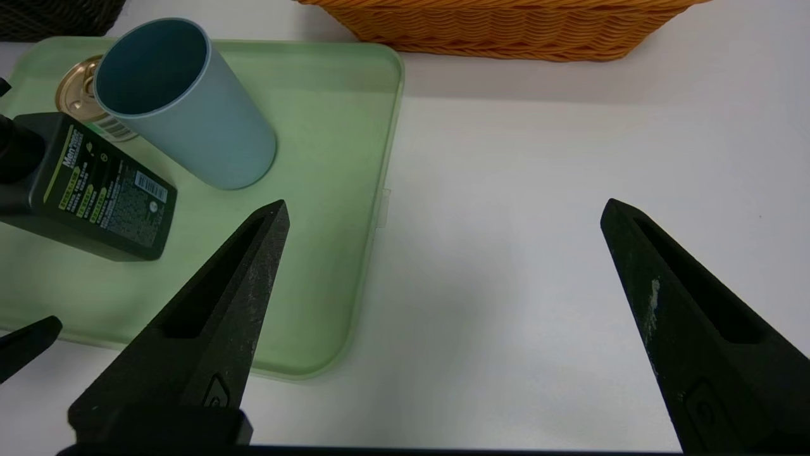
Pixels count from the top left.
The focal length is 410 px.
If the wrist turned the camera away from the bottle seen at (83, 195), would it be turning left or right?
(a) right
(b) left
a
Which way should the wrist camera pan, right or left, to bring the cup to the middle of the image?
(a) left
(b) right
a
Suppose the cup and the bottle seen at (83, 195) switched positions. On which side of the bottle seen at (83, 195) would the cup then be, left or right?
(a) right
(b) left
b
If you convert top-origin pixel y to y-up coordinates using y' = height - y, which has the smaller y', the bottle seen at (83, 195) or the cup?
(a) the cup
(b) the bottle
b
